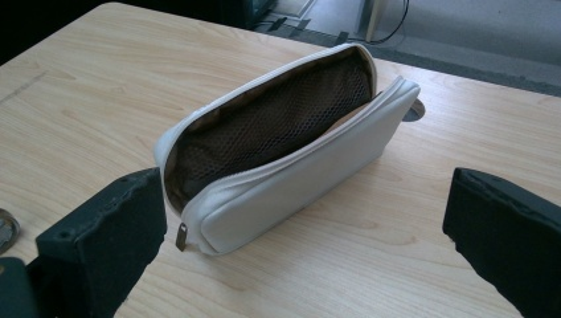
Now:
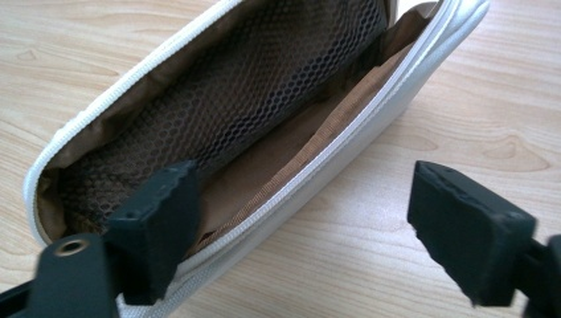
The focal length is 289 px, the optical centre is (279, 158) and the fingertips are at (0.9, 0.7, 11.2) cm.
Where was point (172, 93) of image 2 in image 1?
[247, 107]
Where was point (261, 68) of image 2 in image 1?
[294, 106]
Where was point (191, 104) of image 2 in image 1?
[255, 116]
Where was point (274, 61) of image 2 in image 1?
[301, 105]
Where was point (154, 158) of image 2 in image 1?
[226, 146]
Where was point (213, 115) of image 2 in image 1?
[264, 127]
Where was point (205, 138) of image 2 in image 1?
[256, 141]
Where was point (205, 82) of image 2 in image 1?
[264, 107]
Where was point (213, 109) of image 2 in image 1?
[265, 123]
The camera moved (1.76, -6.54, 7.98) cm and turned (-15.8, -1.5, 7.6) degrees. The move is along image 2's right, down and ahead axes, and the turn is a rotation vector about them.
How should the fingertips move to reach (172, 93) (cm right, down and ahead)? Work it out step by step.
Match in image 1: (247, 107)
Lens distortion: small
Without the rotation = (247, 107) rotated by (15.8, 1.5, -7.6) degrees = (239, 24)
Shift in y = 24 − 93 = -69 px
Pixels from centre = 24 − 158 = -134 px
Depth = (focal length × move down − pixels from centre × move ahead) / shift = (289 × (-6.54) − (-134) × 7.98) / (-69) = (-1890.06 − (-1069.32)) / (-69) = -820.74 / (-69) = 11.9 cm
Right of the camera = (x − centre x) × depth / focal length = (172 − 279) × 11.9 / 289 = -4.4 cm
Down from the camera = (y − centre y) × depth / focal length = (93 − 158) × 11.9 / 289 = -2.7 cm
Offset = (right, down, depth) − fingertips = (-4.4, -2.7, 11.9) − (0.9, 0.7, 11.2) = (-5.3, -3.4, 0.7) cm
If I closed now, would that point be between the fingertips? no
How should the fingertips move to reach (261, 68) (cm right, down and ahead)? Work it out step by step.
Match in image 1: (294, 106)
Lens distortion: small
Without the rotation = (294, 106) rotated by (15.8, 1.5, -7.6) degrees = (290, 15)
Shift in y = 15 − 68 = -53 px
Pixels from centre = 15 − 158 = -143 px
Depth = (focal length × move down − pixels from centre × move ahead) / shift = (289 × (-6.54) − (-143) × 7.98) / (-53) = (-1890.06 − (-1141.14)) / (-53) = -748.92 / (-53) = 14.1 cm
Right of the camera = (x − centre x) × depth / focal length = (261 − 279) × 14.1 / 289 = -0.9 cm
Down from the camera = (y − centre y) × depth / focal length = (68 − 158) × 14.1 / 289 = -4.4 cm
Offset = (right, down, depth) − fingertips = (-0.9, -4.4, 14.1) − (0.9, 0.7, 11.2) = (-1.8, -5.1, 2.9) cm
If I closed now, would that point be between the fingertips? no
